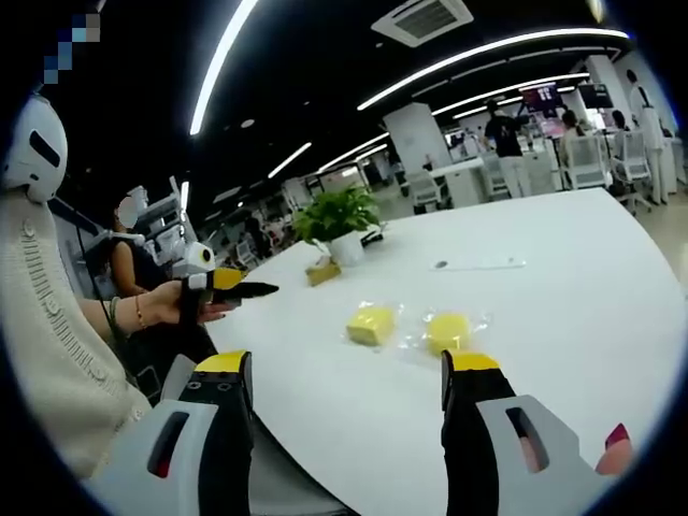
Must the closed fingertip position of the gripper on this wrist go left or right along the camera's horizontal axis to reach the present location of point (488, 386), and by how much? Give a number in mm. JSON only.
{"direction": "right", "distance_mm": 39}

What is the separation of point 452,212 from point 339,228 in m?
0.610

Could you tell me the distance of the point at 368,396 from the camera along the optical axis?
1.059 feet

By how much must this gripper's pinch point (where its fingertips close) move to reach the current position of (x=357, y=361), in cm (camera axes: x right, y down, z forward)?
(1.1, 15.8, 28.7)

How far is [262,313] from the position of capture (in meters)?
0.866

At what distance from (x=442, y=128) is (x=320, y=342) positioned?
6.624 meters

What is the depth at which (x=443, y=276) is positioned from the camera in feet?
1.870

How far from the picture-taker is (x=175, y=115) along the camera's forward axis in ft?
5.978

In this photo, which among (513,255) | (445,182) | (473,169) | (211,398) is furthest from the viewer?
(445,182)

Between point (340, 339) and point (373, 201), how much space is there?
24.36 inches

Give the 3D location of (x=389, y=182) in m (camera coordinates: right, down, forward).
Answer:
(1.148, -1.897, 5.717)

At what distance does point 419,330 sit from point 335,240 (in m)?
0.578

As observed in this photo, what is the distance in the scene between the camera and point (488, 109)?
6.447 feet

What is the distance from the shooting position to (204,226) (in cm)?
537.1

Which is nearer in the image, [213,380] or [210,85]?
[213,380]

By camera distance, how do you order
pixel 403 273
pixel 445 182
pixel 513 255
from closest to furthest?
pixel 513 255 → pixel 403 273 → pixel 445 182

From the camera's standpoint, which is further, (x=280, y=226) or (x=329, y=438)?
(x=280, y=226)

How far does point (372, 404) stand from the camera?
0.990 ft

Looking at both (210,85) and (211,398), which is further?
(210,85)

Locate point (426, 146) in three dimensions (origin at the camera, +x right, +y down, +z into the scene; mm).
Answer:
(2106, -2825, 5243)

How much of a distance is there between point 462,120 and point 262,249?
21.311ft

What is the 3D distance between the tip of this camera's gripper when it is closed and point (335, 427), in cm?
26.6

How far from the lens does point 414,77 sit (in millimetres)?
3100

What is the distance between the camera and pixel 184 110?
1.841m

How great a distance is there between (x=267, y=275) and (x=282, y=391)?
1.153m

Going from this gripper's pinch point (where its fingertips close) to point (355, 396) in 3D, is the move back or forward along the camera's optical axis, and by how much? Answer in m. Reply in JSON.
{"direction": "forward", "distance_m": 0.205}

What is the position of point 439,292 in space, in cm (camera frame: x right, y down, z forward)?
(22.5, 9.4, 51.2)
